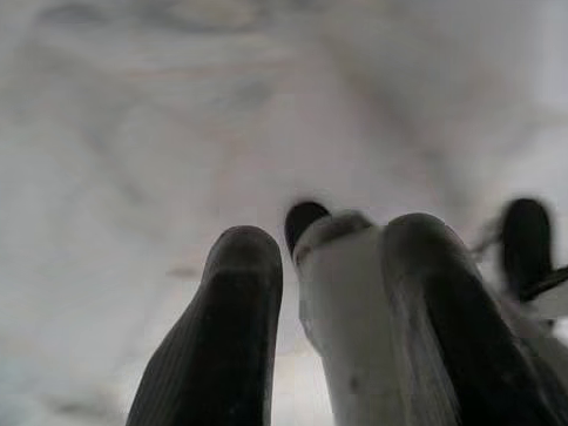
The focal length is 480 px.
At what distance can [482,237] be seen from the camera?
0.616 meters

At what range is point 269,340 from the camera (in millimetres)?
72

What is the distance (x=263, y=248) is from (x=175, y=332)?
30mm

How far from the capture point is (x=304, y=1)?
24.51 inches

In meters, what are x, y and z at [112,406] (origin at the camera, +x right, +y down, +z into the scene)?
(-0.239, 0.269, 0.662)

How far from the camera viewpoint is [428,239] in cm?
8.7

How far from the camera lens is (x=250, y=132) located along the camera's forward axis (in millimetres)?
628

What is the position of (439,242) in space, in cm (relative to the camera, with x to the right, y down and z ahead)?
(2.8, 0.5, 8.6)

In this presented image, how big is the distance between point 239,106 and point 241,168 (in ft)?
0.264

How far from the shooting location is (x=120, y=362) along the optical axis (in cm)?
65.7

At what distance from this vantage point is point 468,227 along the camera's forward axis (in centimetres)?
61.9

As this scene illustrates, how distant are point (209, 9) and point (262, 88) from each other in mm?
125

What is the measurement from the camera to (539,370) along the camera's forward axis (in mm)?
62

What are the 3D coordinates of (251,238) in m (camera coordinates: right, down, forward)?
(-0.006, 0.005, 0.096)

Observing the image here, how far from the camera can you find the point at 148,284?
647 millimetres
